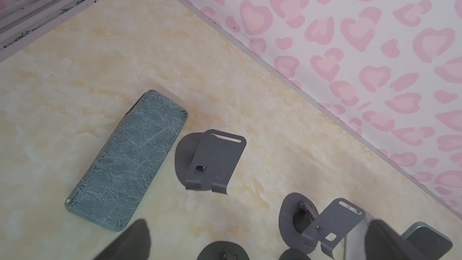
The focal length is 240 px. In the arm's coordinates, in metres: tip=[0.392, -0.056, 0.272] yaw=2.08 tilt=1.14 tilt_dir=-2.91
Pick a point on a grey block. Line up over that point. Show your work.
Grey block: at (105, 198)
Where the gripper would land: (146, 256)
Gap right in the image ≈ -0.059 m
Gap up in the image ≈ 0.049 m
Image right, in the arm's axes = (cos(yaw), sin(yaw)) = (cos(2.08), sin(2.08)) = (-0.487, 0.873)
Image up, in the arm's axes = (-sin(yaw), cos(yaw)) = (-0.873, -0.487)
Move = gap right · image right + gap up · image up = -0.059 · (-0.487, 0.873) + 0.049 · (-0.873, -0.487) = (-0.014, -0.075) m
Goal = tip + move = (0.392, -0.056) + (-0.014, -0.075) = (0.378, -0.131) m
Length of the move = √((-0.014)² + (-0.075)²) = 0.076 m
Lined up to begin with (within 0.02 m)? 0.076 ≥ 0.02, so no
